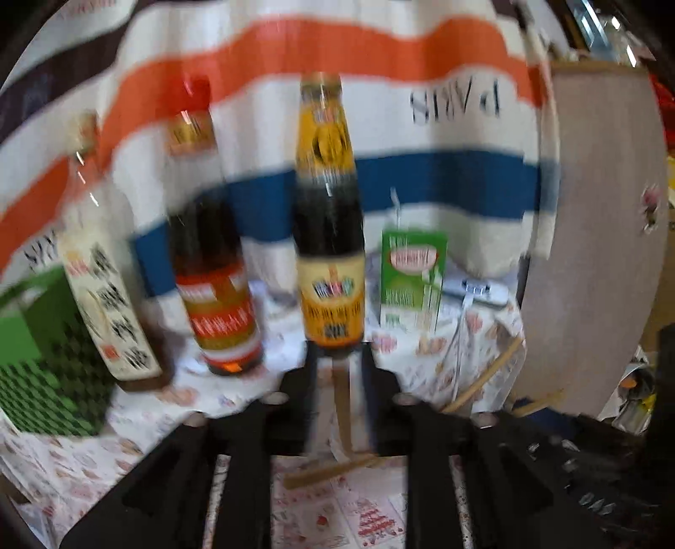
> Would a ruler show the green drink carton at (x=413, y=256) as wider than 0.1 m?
No.
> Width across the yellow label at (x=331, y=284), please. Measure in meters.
I'd estimate 0.055 m.
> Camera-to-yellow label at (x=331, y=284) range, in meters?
Roughly 0.207 m.
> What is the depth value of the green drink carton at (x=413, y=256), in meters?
0.246 m.
